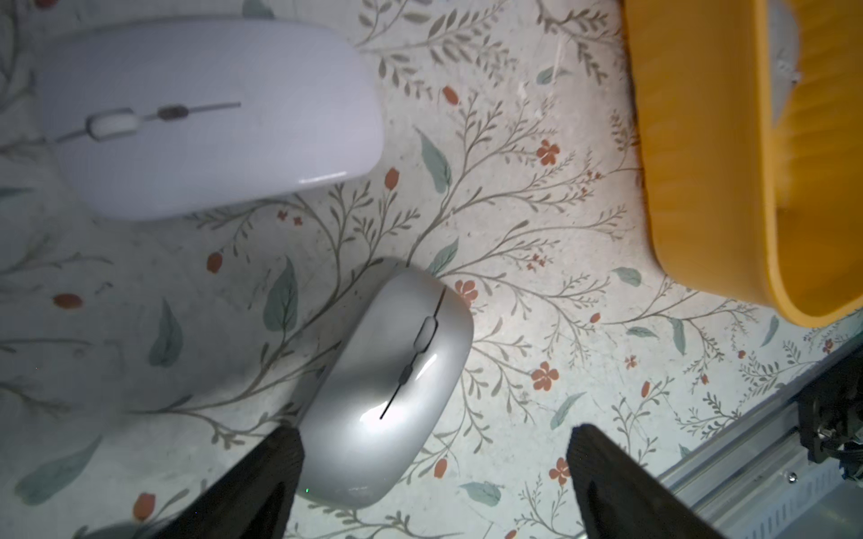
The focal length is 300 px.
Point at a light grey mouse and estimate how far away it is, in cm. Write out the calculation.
Position in the image: (366, 421)
Endpoints: (332, 365), (433, 427)
Apparent size = sqrt((433 - 332)^2 + (427 - 365)^2) = 119 px
Actual size ≈ 5.4 cm
Depth = focal length * actual size / apparent size = 300 * 5.4 / 119 = 13.6 cm
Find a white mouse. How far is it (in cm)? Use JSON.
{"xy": [193, 115], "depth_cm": 9.9}
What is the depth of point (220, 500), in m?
0.07
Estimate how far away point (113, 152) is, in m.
0.10
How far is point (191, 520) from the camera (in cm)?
6.1
